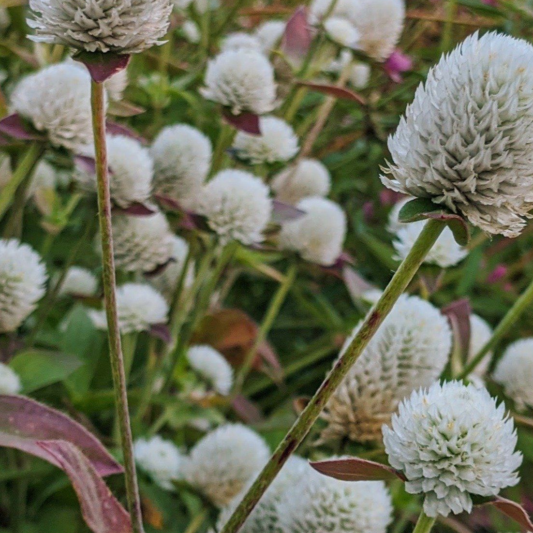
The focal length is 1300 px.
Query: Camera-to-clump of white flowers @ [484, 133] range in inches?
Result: 7.0 inches
